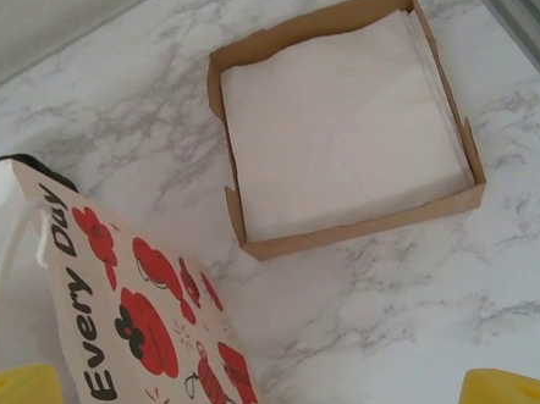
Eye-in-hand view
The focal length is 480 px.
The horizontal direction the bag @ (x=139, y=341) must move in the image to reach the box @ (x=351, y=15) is right.
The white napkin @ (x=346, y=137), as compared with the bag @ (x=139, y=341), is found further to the right in the image.
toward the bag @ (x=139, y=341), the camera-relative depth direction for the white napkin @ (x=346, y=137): closer
